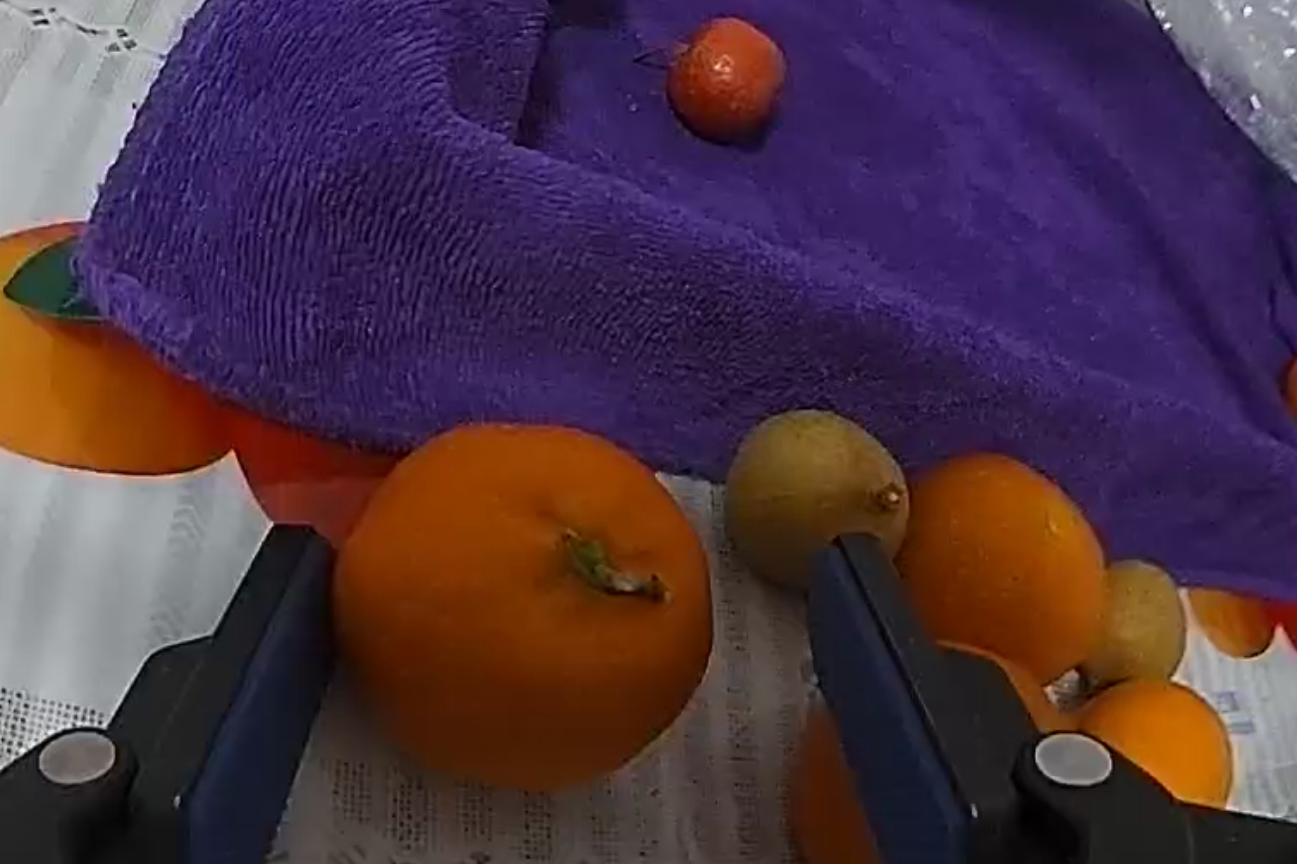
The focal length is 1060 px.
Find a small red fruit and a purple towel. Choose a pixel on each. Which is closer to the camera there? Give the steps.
Small red fruit: at (730, 73), depth ≈ 20.1 cm
Purple towel: at (405, 188), depth ≈ 12.7 cm
Depths: 12.7 < 20.1
Answer: purple towel
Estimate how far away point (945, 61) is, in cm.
29.6
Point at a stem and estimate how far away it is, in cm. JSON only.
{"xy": [587, 553], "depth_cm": 10.4}
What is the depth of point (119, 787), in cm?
7.0
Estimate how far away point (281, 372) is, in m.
0.128
